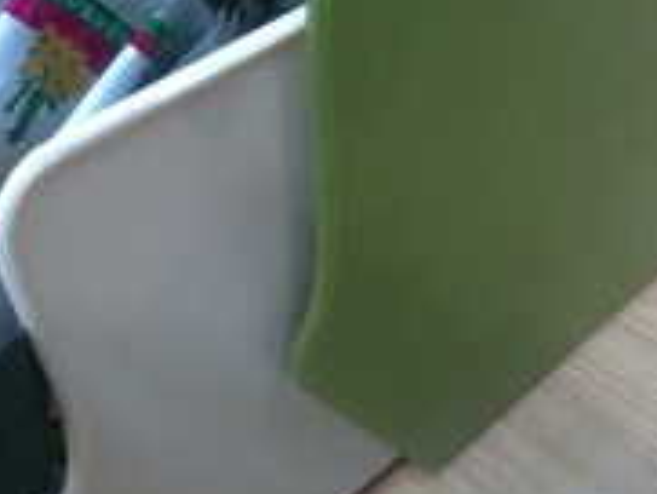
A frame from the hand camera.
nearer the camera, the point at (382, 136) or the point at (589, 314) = the point at (382, 136)
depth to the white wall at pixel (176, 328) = 95 mm
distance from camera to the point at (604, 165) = 153 mm
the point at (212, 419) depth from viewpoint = 111 mm
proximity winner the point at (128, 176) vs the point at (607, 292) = the point at (128, 176)
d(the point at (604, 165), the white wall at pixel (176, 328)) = 95 mm
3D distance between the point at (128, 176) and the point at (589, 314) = 137 mm
